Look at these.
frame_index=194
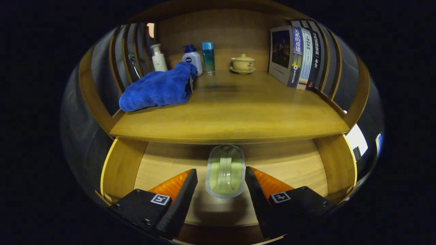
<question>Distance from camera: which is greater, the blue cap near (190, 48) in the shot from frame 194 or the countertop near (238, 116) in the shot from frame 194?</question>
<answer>the blue cap</answer>
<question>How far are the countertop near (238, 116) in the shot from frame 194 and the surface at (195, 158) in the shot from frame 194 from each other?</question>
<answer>around 0.161 meters</answer>
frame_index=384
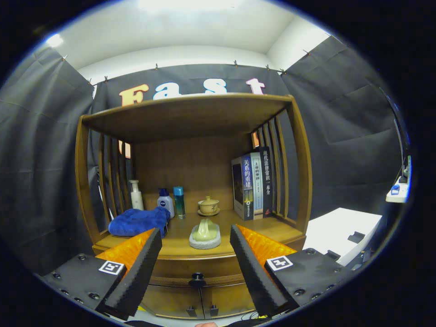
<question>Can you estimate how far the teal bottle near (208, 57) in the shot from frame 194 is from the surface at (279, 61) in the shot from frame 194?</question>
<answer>around 0.234 meters</answer>
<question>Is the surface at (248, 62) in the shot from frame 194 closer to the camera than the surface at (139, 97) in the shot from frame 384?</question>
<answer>yes</answer>
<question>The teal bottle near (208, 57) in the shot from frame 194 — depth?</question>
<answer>around 0.291 meters</answer>
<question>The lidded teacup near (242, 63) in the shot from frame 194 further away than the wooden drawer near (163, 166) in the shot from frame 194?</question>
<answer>yes</answer>
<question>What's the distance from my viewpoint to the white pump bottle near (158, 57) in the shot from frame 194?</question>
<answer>around 0.259 meters</answer>
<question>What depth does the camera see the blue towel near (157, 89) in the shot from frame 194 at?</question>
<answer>around 0.166 meters</answer>
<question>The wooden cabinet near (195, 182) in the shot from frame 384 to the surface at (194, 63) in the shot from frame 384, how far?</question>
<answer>around 1.446 meters</answer>
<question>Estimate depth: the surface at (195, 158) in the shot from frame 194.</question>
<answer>around 0.255 meters</answer>
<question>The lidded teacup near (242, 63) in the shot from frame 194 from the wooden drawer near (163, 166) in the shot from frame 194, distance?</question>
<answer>around 0.408 meters</answer>
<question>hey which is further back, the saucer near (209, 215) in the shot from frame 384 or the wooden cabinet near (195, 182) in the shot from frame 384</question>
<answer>the wooden cabinet</answer>
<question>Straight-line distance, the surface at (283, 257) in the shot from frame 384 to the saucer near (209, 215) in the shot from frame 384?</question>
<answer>around 0.517 meters</answer>
